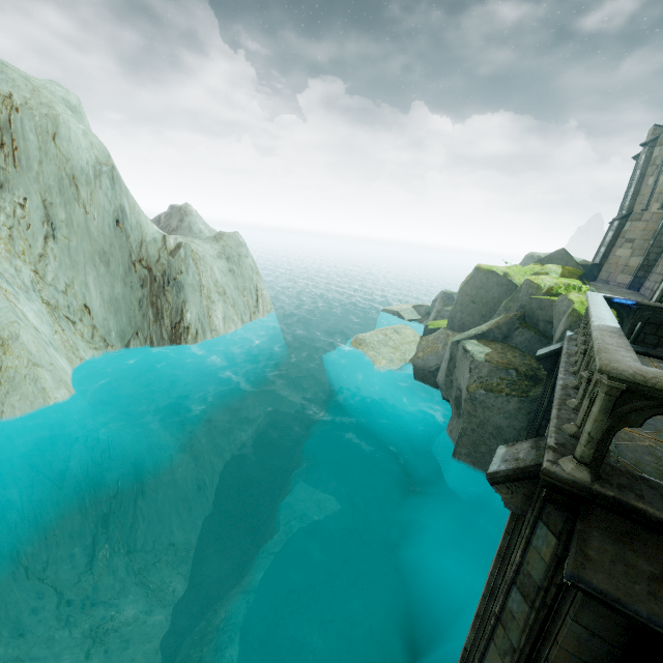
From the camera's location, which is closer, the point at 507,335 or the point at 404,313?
the point at 507,335

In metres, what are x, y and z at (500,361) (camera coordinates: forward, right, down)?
(12.57, 6.42, 1.12)

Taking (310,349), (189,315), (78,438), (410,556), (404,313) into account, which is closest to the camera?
(410,556)

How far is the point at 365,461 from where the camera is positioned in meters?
17.8

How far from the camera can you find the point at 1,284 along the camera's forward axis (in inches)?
539

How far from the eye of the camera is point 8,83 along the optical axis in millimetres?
15414

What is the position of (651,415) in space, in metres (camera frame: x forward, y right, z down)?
(3.22, 3.11, 0.82)

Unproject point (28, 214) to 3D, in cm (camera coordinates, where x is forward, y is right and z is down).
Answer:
(1568, -1433, -551)

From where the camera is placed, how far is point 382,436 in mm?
19344

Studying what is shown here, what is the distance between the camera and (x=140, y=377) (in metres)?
19.1

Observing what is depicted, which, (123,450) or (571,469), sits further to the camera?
(123,450)

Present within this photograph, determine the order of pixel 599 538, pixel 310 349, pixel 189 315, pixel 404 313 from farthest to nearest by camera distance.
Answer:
pixel 310 349
pixel 404 313
pixel 189 315
pixel 599 538

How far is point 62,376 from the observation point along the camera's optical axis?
548 inches

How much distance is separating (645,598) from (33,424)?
1725cm

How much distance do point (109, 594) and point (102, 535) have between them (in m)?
2.27

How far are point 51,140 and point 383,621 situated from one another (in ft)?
81.6

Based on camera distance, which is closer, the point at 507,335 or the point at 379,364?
the point at 507,335

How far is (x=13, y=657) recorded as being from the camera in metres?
10.6

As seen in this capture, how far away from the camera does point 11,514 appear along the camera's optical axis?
1147 centimetres

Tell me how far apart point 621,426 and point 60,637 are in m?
18.1

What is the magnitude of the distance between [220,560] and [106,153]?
73.9 feet

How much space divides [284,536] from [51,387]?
11.1 metres

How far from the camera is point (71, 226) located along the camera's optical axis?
55.7ft
